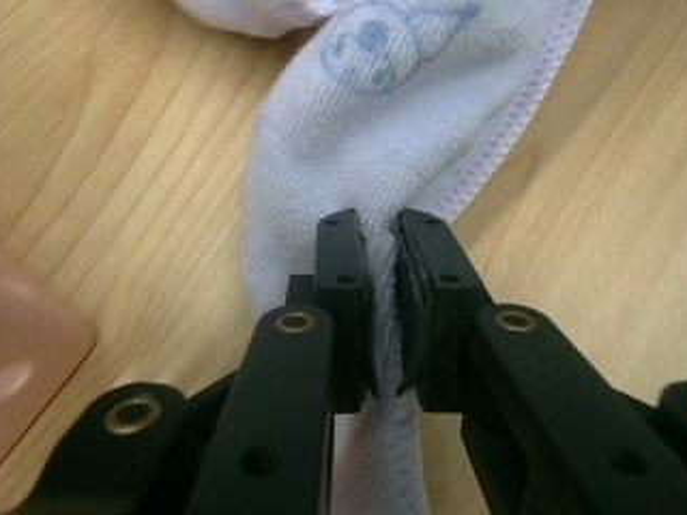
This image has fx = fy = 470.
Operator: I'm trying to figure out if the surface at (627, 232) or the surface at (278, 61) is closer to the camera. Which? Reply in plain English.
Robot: I'd say the surface at (627, 232).
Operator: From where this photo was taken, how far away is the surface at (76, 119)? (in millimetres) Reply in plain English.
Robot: Its depth is about 142 mm.
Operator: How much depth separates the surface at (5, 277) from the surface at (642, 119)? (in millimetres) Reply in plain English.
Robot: Estimated 26 mm.
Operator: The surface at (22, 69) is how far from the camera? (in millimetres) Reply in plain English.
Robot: Somewhere near 149 mm.
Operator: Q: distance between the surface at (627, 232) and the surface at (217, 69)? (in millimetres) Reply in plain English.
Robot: Just about 125 mm.
